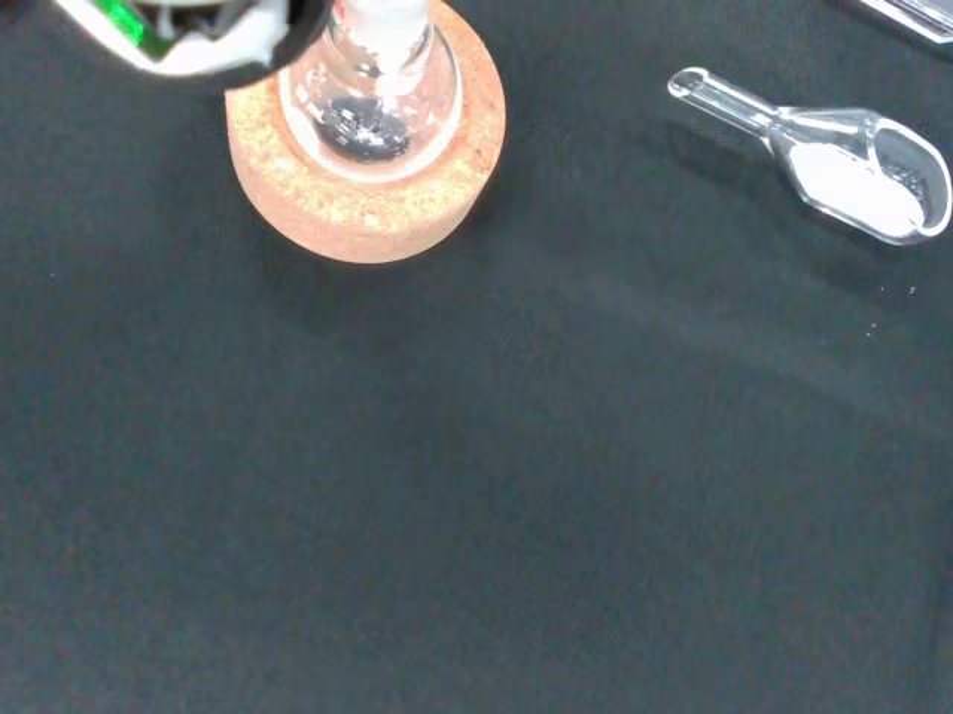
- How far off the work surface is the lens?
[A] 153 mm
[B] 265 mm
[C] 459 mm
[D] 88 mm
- [B]
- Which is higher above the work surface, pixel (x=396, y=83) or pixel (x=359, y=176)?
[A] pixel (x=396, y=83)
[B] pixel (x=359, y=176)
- [A]
